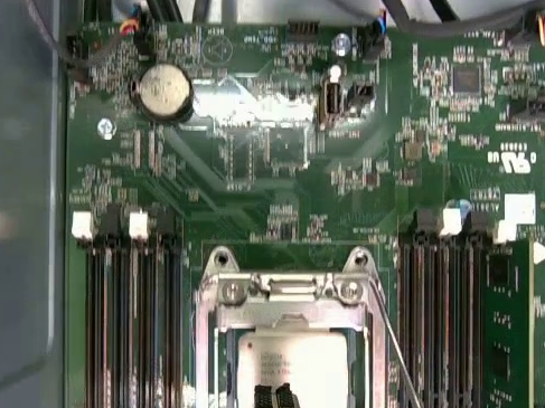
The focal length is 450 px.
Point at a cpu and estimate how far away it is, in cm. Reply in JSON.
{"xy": [297, 370], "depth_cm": 17.3}
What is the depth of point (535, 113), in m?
0.178
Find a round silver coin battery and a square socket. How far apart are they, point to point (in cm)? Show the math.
Round silver coin battery: pixel (162, 89), depth: about 17.6 cm
Square socket: pixel (288, 304), depth: about 17.5 cm
Difference across the image: about 9.9 cm
Depth difference = 17.6 - 17.5 = 0.1 cm
Total distance = sqrt(difference across the image^2 + depth difference^2) = sqrt(9.9^2 + 0.1^2) = 9.9 cm
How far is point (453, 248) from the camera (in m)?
0.177
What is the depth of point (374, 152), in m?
0.184
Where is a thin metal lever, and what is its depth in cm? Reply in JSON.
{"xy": [400, 359], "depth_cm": 18.0}
